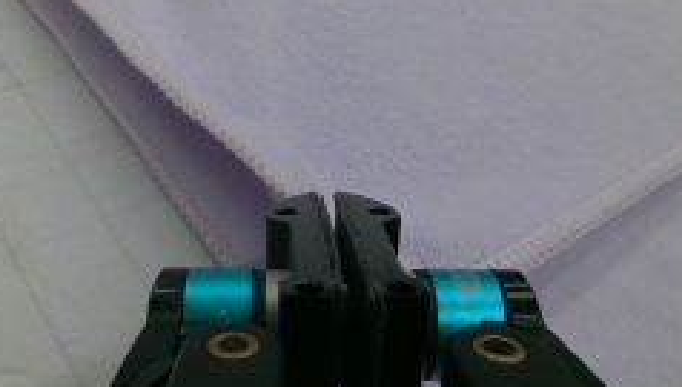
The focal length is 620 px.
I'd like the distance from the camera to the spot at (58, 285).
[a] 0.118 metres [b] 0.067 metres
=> a
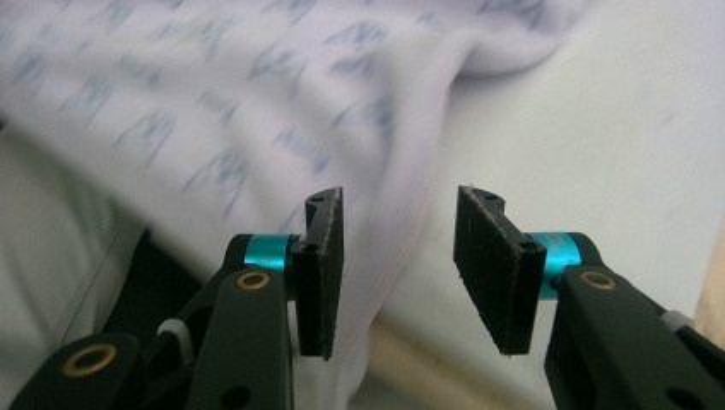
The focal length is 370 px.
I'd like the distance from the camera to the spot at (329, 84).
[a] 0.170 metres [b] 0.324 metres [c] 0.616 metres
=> a
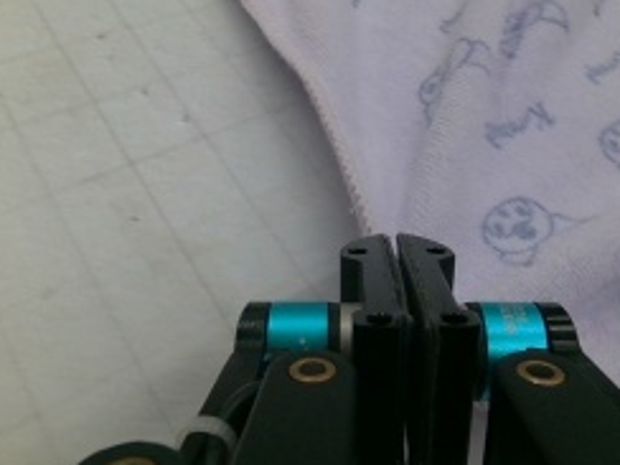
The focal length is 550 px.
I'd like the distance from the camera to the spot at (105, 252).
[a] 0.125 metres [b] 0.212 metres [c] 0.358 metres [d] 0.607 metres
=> a
